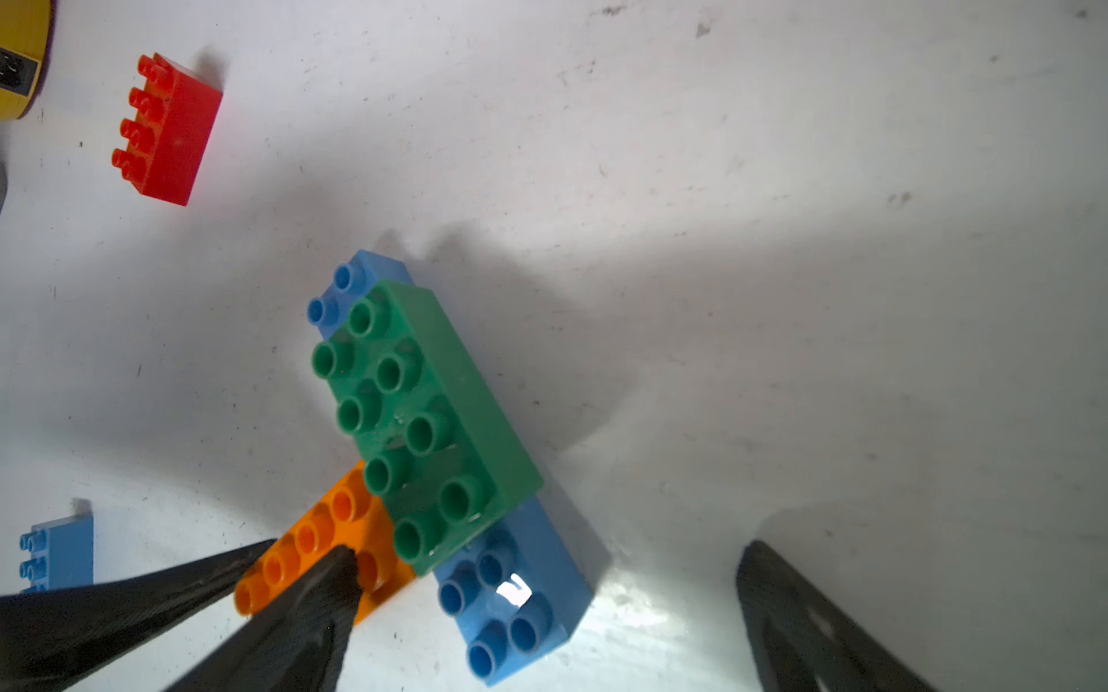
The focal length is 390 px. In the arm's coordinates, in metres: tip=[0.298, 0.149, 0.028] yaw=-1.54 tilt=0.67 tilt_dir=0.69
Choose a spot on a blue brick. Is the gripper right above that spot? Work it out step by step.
Blue brick: at (321, 308)
Going straight down, the gripper lands at: (588, 527)
Offset right in the image ≈ -0.084 m
Offset up in the image ≈ 0.062 m
Image right, in the arm's axes = (cos(yaw), sin(yaw)) = (cos(-1.54), sin(-1.54)) = (0.031, -1.000)
Image up, in the arm's axes = (-sin(yaw), cos(yaw)) = (1.000, 0.031)
Move = offset right × image right + offset up × image up = -0.084 × (0.031, -1.000) + 0.062 × (1.000, 0.031) = (0.059, 0.086) m
Goal = tip + move = (0.298, 0.149) + (0.059, 0.086) = (0.357, 0.235) m
Length of the move = √(0.059² + 0.086²) = 0.104 m
Lined up (within 0.02 m)? 0.104 ≥ 0.02, so no
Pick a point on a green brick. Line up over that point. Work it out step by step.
Green brick: at (452, 474)
Going straight down, the gripper lands at: (588, 527)
Offset right in the image ≈ -0.018 m
Offset up in the image ≈ 0.022 m
Image right, in the arm's axes = (cos(yaw), sin(yaw)) = (cos(-1.54), sin(-1.54)) = (0.031, -1.000)
Image up, in the arm's axes = (-sin(yaw), cos(yaw)) = (1.000, 0.031)
Move = offset right × image right + offset up × image up = -0.018 × (0.031, -1.000) + 0.022 × (1.000, 0.031) = (0.021, 0.019) m
Goal = tip + move = (0.298, 0.149) + (0.021, 0.019) = (0.319, 0.168) m
Length of the move = √(0.021² + 0.019²) = 0.028 m
Lined up already (within 0.02 m)? 0.028 ≥ 0.02, so no
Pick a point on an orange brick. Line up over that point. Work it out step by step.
Orange brick: at (348, 520)
Going straight down, the gripper lands at: (588, 527)
Offset right in the image ≈ -0.048 m
Offset up in the image ≈ 0.008 m
Image right, in the arm's axes = (cos(yaw), sin(yaw)) = (cos(-1.54), sin(-1.54)) = (0.031, -1.000)
Image up, in the arm's axes = (-sin(yaw), cos(yaw)) = (1.000, 0.031)
Move = offset right × image right + offset up × image up = -0.048 × (0.031, -1.000) + 0.008 × (1.000, 0.031) = (0.007, 0.048) m
Goal = tip + move = (0.298, 0.149) + (0.007, 0.048) = (0.305, 0.197) m
Length of the move = √(0.007² + 0.048²) = 0.049 m
Lined up already (within 0.02 m)? 0.049 ≥ 0.02, so no
